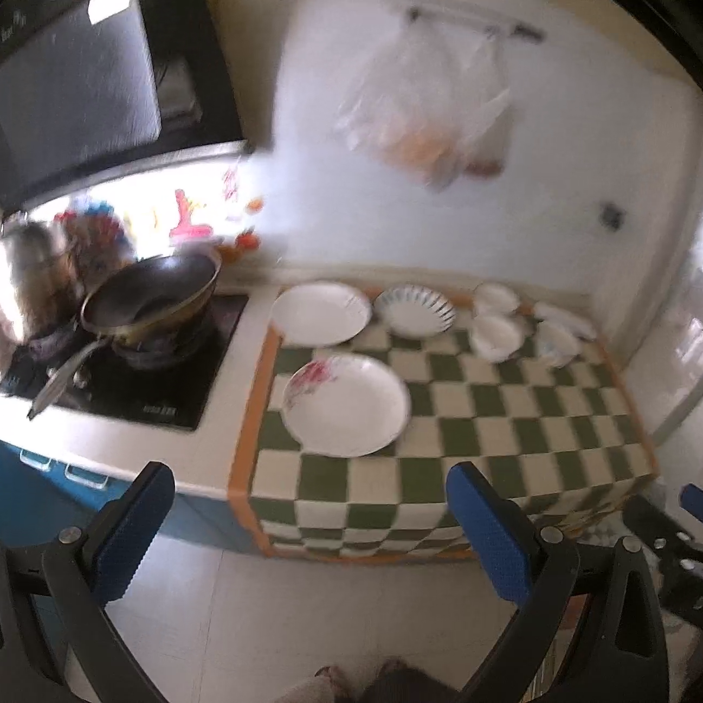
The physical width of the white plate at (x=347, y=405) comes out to 203 mm.
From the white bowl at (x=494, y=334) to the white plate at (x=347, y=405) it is 367 mm.
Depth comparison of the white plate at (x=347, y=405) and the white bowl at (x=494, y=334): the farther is the white bowl.
